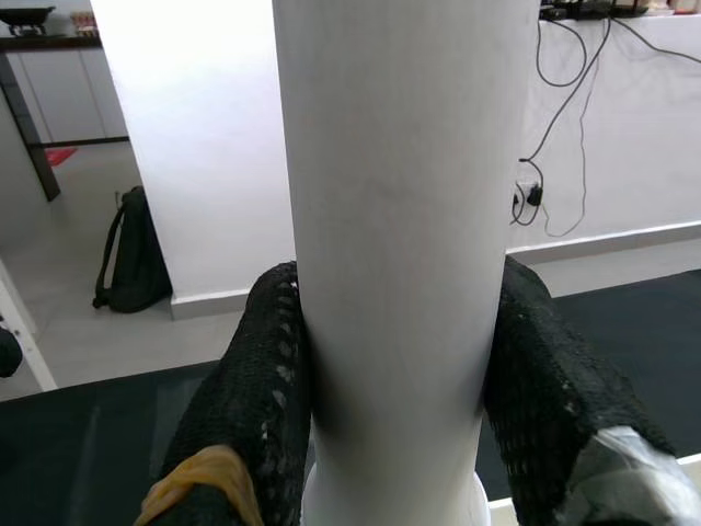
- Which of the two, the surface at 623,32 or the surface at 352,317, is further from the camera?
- The surface at 623,32, by depth.
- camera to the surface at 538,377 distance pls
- Approximately 6.2 cm.
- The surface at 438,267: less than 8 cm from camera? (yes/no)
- Yes.
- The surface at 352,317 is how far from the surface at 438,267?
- Estimated: 1.5 cm.
